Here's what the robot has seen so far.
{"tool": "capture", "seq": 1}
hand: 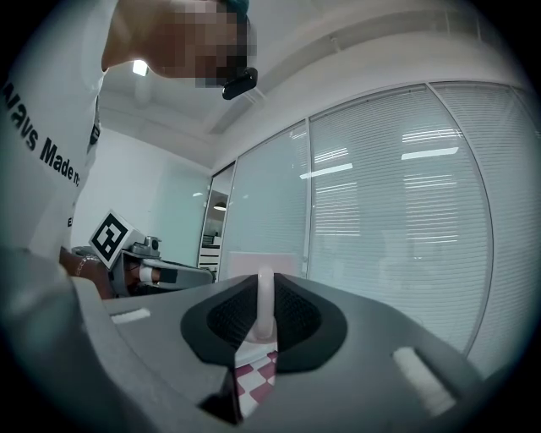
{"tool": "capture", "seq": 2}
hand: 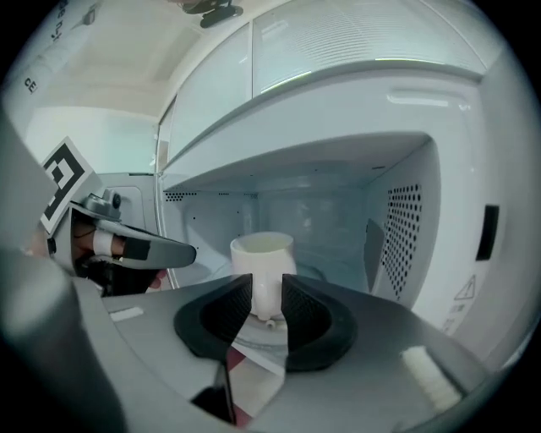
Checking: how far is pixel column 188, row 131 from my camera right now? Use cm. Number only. 79.3
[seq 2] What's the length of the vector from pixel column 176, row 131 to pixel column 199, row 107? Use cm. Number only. 47.6
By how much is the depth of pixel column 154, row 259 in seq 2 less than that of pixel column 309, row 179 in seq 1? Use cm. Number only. 81.5
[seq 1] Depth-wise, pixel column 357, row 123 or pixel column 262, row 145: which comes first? pixel column 357, row 123
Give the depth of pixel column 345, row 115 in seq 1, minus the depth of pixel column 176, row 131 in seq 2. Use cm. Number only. -14.8
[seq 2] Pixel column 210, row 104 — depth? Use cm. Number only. 61.7
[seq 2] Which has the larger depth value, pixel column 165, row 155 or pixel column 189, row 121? pixel column 165, row 155
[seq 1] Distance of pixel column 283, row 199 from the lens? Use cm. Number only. 104.2
